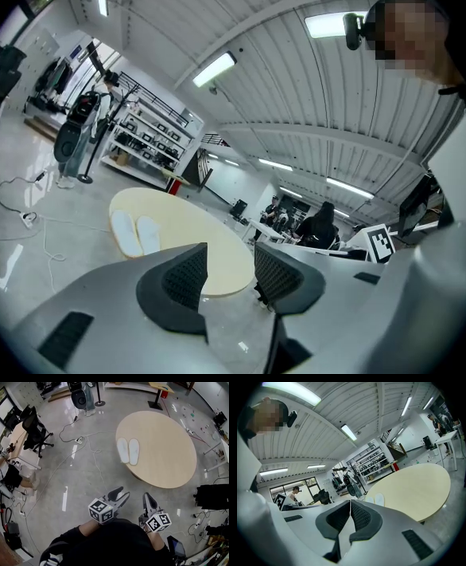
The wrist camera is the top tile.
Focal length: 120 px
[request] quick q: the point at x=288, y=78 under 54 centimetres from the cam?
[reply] No
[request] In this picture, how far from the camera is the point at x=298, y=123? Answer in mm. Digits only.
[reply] 2124
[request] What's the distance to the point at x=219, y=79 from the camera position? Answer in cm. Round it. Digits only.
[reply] 201
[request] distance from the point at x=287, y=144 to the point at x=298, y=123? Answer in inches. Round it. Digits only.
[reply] 37
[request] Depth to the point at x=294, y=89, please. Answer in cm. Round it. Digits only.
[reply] 147
